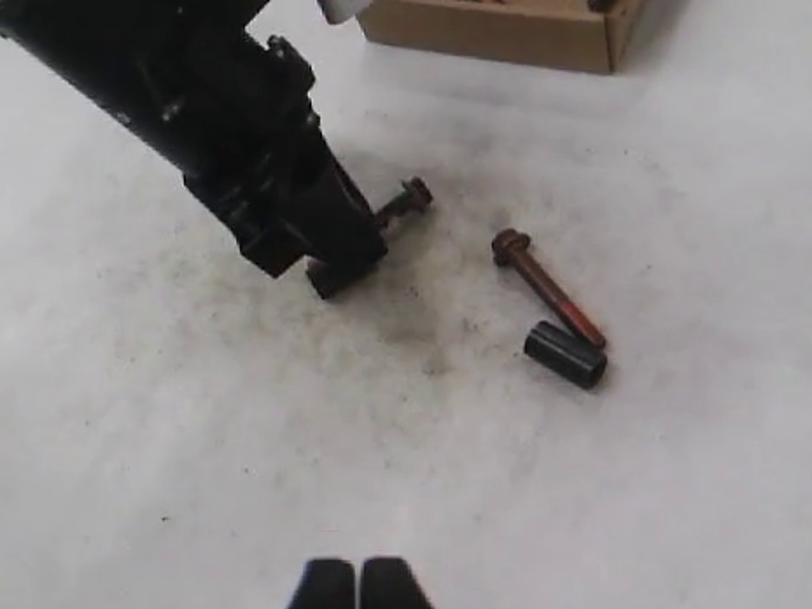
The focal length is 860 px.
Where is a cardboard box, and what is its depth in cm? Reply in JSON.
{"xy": [548, 34], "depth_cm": 43.7}
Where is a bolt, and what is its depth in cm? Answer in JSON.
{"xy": [508, 245], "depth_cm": 40.7}
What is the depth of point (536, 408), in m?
0.388
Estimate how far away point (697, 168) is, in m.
0.410
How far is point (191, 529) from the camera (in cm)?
41.8
